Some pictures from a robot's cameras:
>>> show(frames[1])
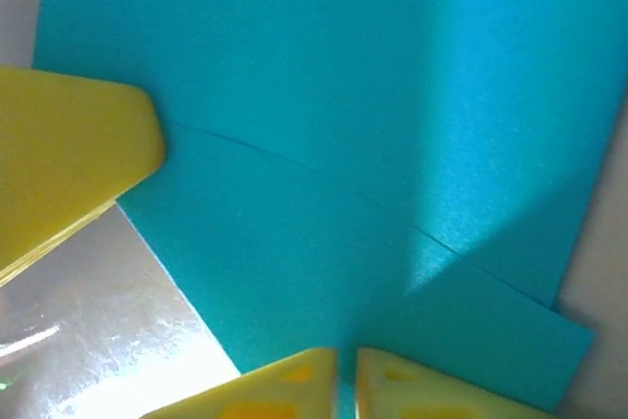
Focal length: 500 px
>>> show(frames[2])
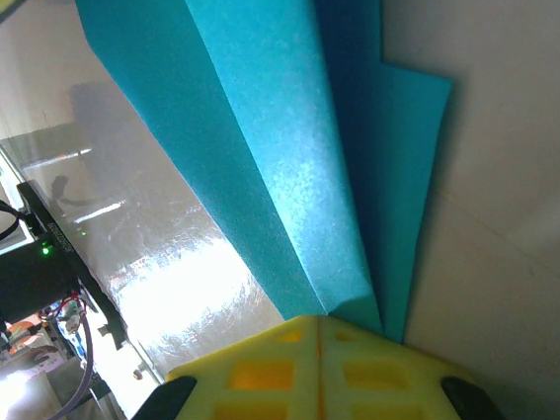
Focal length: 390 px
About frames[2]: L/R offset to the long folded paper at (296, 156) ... 0.4 cm left
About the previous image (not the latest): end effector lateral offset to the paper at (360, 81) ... 0.1 cm right
